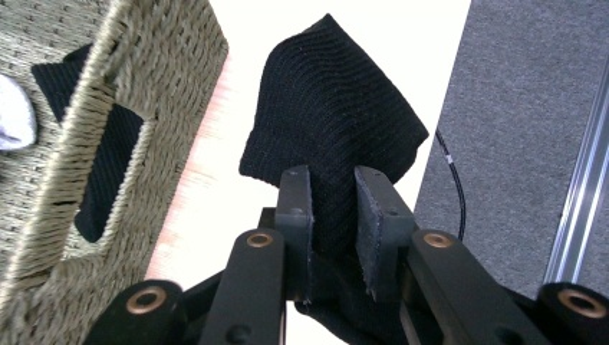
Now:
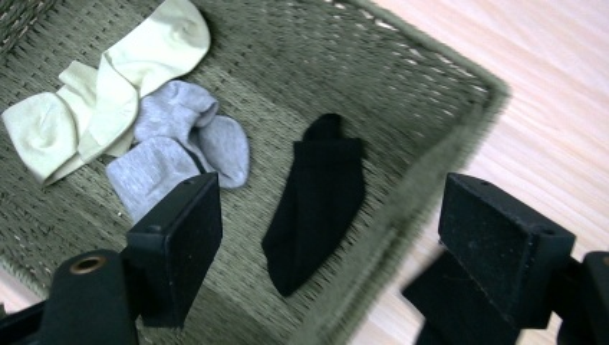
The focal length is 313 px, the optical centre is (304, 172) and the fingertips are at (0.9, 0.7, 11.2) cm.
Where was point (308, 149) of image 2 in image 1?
[71, 70]
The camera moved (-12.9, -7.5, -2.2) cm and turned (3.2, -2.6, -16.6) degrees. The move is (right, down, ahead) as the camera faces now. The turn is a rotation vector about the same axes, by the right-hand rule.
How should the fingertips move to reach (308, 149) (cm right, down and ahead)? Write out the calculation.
In image 1: (71, 70)
Lens distortion: small
With the camera's turn undone = (71, 70) rotated by (-3.2, 2.6, 16.6) degrees = (131, 35)
Parallax in x = 131 - 308 = -177 px
Pixels from centre = 131 - 304 = -173 px
Depth = (focal length * move right - pixels from centre * move ahead) / parallax = (313 * (-12.9) - (-173) * (-2.2)) / (-177) = (-4037.7 - 380.6) / (-177) = -4418.3 / (-177) = 25.0 cm
Right of the camera = (x - centre x) * depth / focal length = (308 - 304) * 25.0 / 313 = 0.3 cm
Down from the camera = (y - centre y) * depth / focal length = (149 - 172) * 25.0 / 313 = -1.8 cm
Offset = (right, down, depth) - fingertips = (0.3, -1.8, 25.0) - (0.9, 0.7, 11.2) = (-0.6, -2.5, 13.8) cm
Is that point where the fingertips would close? no
